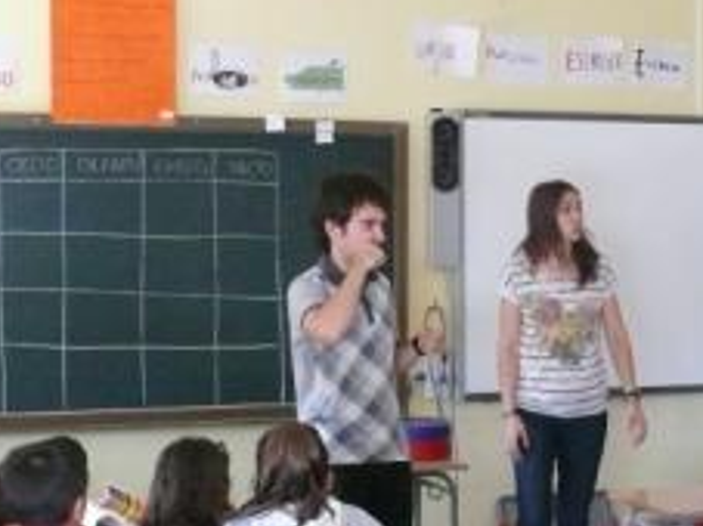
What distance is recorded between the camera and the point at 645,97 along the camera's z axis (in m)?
7.95

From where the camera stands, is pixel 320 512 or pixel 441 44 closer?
pixel 320 512

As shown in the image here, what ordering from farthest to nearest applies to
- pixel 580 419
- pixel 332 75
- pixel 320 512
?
pixel 332 75 > pixel 580 419 > pixel 320 512

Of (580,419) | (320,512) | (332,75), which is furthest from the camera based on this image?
(332,75)

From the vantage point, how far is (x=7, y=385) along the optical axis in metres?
7.06

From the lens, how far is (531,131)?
7.72m

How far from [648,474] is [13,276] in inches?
112

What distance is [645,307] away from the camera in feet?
26.1

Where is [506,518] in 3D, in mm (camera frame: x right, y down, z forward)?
(645, 1066, 7783)

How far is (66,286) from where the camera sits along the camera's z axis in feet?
23.3

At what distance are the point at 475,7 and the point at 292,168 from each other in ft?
3.39

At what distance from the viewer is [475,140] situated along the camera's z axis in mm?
7636

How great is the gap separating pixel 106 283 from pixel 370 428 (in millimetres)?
2206

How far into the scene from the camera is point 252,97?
7331 millimetres

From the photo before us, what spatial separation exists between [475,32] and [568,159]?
0.65 meters

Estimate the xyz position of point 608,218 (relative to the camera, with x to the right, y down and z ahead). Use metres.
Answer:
(1.08, -0.19, 7.86)

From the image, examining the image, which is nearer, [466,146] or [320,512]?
[320,512]

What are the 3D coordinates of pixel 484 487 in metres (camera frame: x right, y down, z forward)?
(0.55, 0.94, 7.80)

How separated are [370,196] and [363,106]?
252 centimetres

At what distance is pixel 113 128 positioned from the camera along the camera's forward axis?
7.12 metres

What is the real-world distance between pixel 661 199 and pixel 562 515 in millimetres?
2042

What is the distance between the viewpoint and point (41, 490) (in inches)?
152

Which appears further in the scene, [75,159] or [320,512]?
[75,159]
